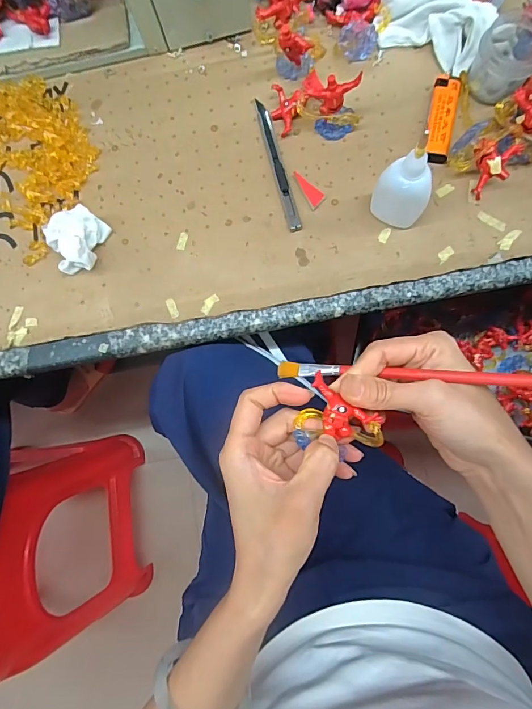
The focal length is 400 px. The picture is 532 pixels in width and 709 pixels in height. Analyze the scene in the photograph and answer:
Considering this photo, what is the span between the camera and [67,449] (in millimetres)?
1024

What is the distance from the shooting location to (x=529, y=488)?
0.799 ft

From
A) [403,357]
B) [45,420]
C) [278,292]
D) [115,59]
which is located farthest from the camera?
[45,420]

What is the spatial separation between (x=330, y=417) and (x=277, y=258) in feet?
0.578

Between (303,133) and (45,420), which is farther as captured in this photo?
(45,420)

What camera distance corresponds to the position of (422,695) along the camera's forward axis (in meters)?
0.241

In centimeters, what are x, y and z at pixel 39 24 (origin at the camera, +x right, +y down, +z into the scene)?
(-22.4, -32.7, 39.9)

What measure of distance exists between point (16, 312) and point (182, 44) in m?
0.316

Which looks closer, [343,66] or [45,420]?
[343,66]

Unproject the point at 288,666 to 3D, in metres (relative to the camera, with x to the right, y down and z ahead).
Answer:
(0.019, 0.259, 0.335)

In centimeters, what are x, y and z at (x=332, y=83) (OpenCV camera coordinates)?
(5.8, -23.4, 34.9)

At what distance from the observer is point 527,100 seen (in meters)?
0.340

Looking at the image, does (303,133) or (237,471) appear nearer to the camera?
(237,471)

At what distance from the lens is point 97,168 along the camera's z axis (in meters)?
0.405

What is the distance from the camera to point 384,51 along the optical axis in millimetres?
400

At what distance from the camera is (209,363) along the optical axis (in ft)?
1.337

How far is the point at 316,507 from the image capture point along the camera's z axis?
0.755 ft

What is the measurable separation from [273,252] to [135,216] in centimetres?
14.1

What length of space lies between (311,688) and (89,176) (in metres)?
0.484

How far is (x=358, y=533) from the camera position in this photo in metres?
0.412

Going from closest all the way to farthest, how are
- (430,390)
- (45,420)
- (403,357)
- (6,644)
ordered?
(430,390) → (403,357) → (6,644) → (45,420)

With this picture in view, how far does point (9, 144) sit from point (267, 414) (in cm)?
39.5

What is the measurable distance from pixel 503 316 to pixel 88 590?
1140mm
